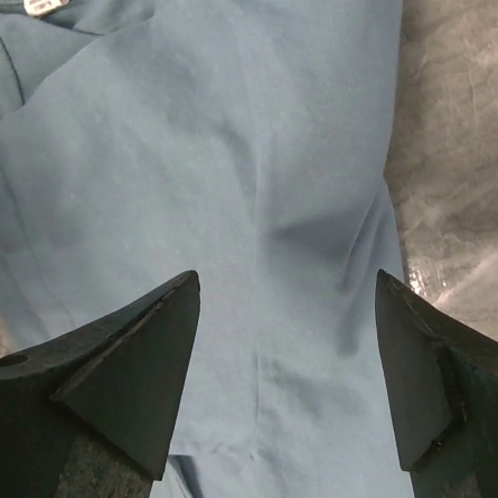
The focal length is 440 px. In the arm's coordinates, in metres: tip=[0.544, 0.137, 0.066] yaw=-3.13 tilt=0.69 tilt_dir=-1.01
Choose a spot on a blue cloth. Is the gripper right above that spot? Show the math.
Blue cloth: pixel (191, 118)
Where the gripper would land: (316, 255)
Gap right in the picture ≈ -0.065 m
Gap up in the picture ≈ 0.051 m
Picture right, in the arm's axes = (cos(yaw), sin(yaw)) = (cos(-3.13), sin(-3.13)) = (-1.000, -0.012)
Picture up, in the arm's axes = (-sin(yaw), cos(yaw)) = (0.012, -1.000)
Move = gap right · picture right + gap up · picture up = -0.065 · (-1.000, -0.012) + 0.051 · (0.012, -1.000) = (0.066, -0.050) m
Goal = tip + move = (0.544, 0.137) + (0.066, -0.050) = (0.610, 0.087) m
Length of the move = √(0.066² + (-0.050)²) = 0.083 m
Lined up (within 0.02 m)? 0.083 ≥ 0.02, so no
